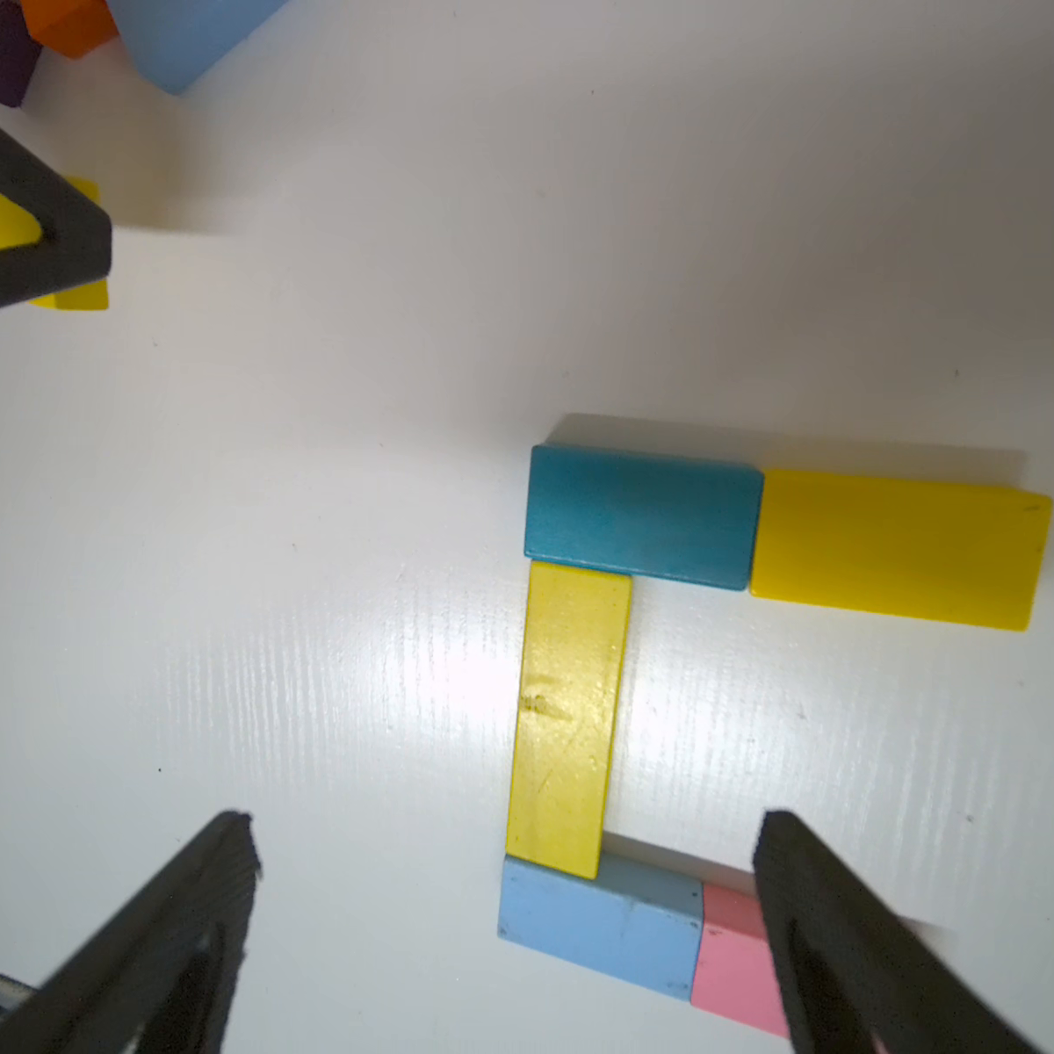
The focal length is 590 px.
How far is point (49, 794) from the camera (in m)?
0.248
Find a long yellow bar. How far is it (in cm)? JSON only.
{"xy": [569, 721], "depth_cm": 17.1}
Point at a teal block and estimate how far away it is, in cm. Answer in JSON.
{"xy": [642, 515], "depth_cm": 15.4}
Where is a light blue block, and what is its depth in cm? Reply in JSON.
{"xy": [606, 923], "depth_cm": 17.7}
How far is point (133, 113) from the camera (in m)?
0.189
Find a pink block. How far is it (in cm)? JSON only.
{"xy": [739, 960], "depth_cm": 16.7}
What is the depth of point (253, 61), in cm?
17.7
